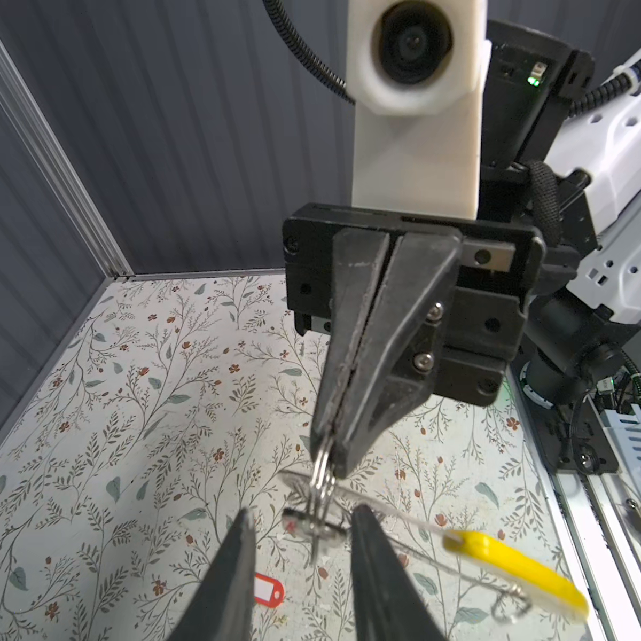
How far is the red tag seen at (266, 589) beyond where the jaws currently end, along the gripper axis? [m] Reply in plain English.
Along where the gripper points, the separation between its tips and the red tag seen at (266, 589) is 0.147 m.
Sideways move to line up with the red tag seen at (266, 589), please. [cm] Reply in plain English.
Relative to the jaws, the side-to-side position of the red tag seen at (266, 589) is 3.2 cm to the left.
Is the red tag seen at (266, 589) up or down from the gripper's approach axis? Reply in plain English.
For pointing at the red tag seen at (266, 589), the required vertical shift in gripper coordinates is down.
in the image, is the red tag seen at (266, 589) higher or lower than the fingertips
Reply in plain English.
In the image, the red tag seen at (266, 589) appears lower than the fingertips.
